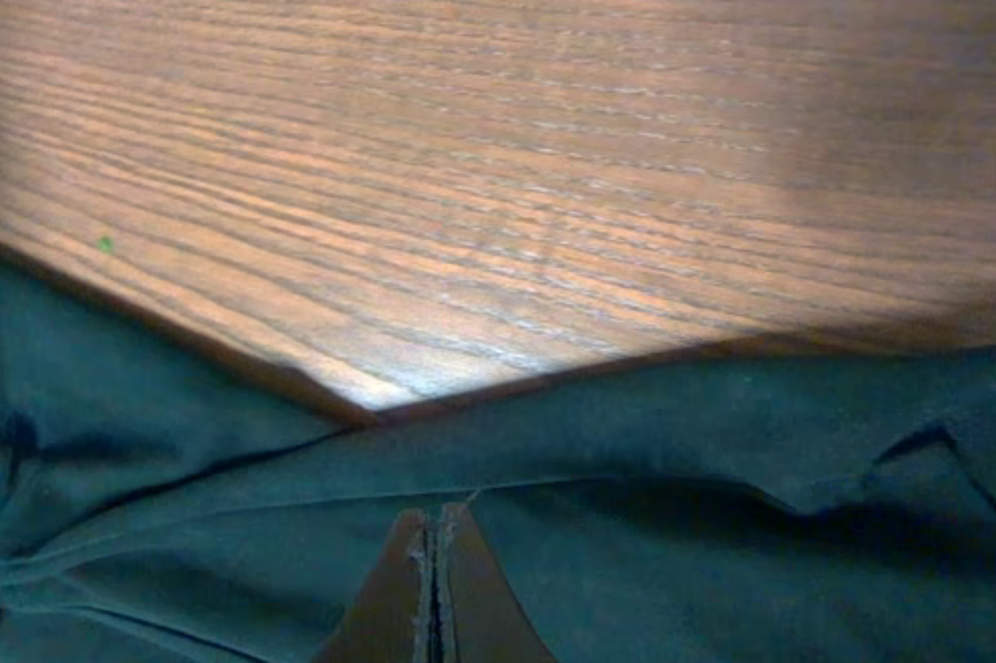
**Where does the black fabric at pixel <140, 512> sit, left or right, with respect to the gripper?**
For the black fabric at pixel <140, 512>, it's left.

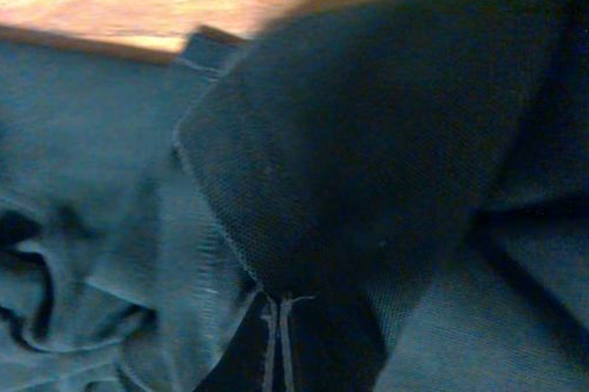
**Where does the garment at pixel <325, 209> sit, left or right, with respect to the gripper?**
For the garment at pixel <325, 209>, it's right.

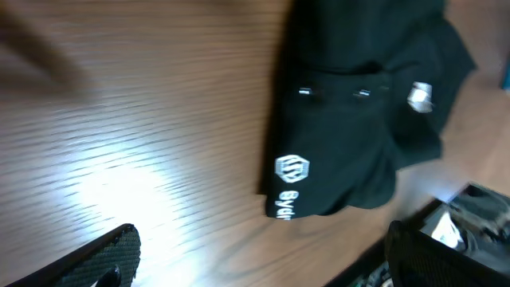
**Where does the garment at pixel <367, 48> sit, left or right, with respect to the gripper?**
For the garment at pixel <367, 48>, it's right.

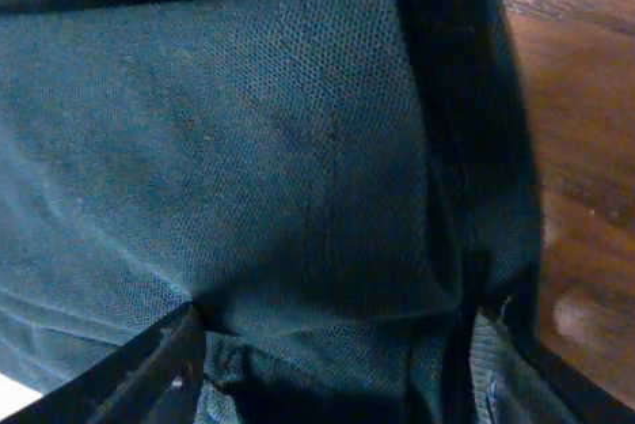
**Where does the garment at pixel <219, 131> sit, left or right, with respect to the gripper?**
For the garment at pixel <219, 131>, it's left.

